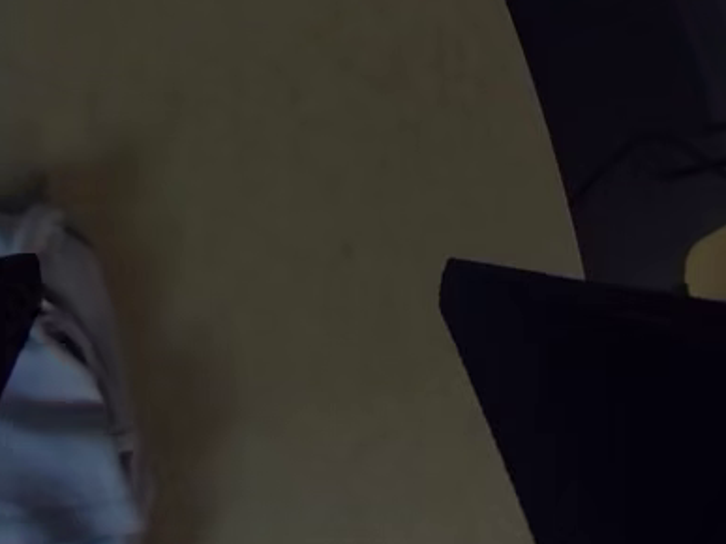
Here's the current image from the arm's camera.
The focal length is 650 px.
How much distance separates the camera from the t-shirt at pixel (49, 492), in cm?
27.0cm, roughly.
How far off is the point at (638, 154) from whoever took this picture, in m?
Roughly 1.467m from the viewpoint.
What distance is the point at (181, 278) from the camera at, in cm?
That's 31.9cm.
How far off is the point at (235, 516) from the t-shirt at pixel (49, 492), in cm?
About 9.9cm.
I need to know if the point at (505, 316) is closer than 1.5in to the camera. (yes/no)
No
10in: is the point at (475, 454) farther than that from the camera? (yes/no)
Yes
